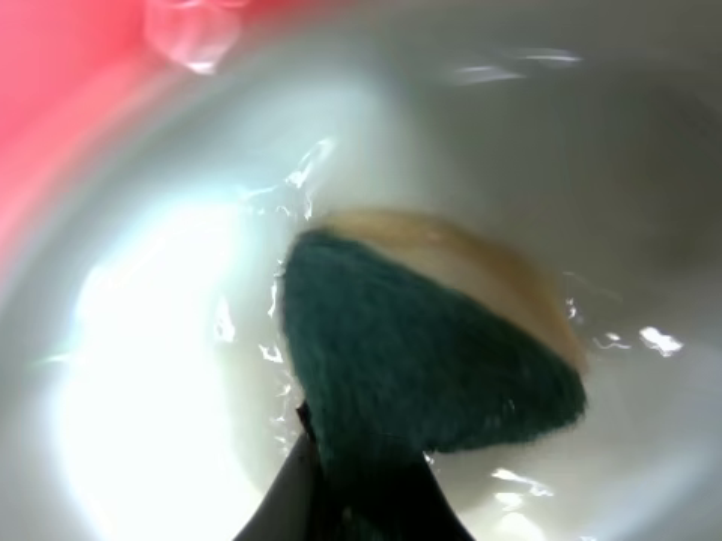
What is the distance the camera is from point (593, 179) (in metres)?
0.08

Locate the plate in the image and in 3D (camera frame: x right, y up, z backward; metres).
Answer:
[134, 392], at (-0.040, -0.021, -0.085)

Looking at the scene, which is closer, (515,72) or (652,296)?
(515,72)

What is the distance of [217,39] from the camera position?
0.06m

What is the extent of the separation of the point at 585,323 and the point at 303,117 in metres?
0.07

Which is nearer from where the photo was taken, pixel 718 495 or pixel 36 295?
pixel 36 295

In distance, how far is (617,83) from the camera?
0.07 metres

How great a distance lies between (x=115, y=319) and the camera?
8.0 cm

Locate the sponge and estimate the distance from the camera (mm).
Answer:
(433, 353), 78 mm

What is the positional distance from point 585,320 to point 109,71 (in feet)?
0.30

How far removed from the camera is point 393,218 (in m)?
0.08

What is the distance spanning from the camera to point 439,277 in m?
0.08

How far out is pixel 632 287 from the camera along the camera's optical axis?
3.71 inches

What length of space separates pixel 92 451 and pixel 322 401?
1.79 inches

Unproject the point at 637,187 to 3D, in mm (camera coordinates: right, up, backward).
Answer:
(48, 14, -84)

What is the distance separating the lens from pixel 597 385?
103mm

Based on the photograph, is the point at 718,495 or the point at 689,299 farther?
the point at 718,495

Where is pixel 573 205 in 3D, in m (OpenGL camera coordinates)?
(0.037, 0.011, -0.084)

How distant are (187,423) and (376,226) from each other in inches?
1.99
